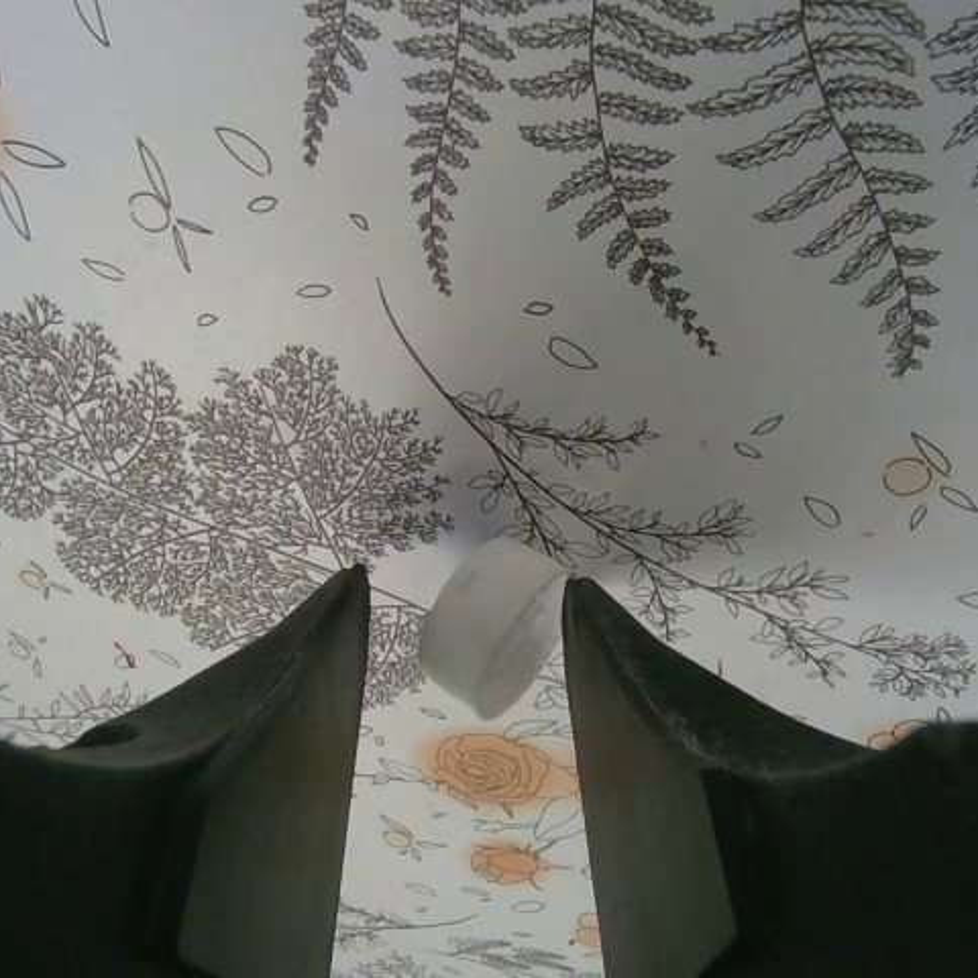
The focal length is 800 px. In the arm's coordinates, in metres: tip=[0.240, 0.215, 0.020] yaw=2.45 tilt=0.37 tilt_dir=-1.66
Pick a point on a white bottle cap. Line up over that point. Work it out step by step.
White bottle cap: pixel (492, 632)
Spot straight below the gripper: (465, 588)
Error right in the image: about 0.007 m
Error up in the image: about 0.001 m
Image right, in the arm's axes = (cos(yaw), sin(yaw)) = (cos(2.45), sin(2.45)) = (-0.770, 0.638)
Image up, in the arm's axes = (-sin(yaw), cos(yaw)) = (-0.638, -0.770)
Move = error right * image right + error up * image up = 0.007 * (-0.770, 0.638) + 0.001 * (-0.638, -0.770) = (-0.006, 0.004) m
New position = tip + move = (0.240, 0.215) + (-0.006, 0.004) = (0.234, 0.219) m
Length of the move = sqrt((-0.006)^2 + 0.004^2) = 0.007 m
Lined up to begin with (within 0.02 m)? 0.007 < 0.02, so yes
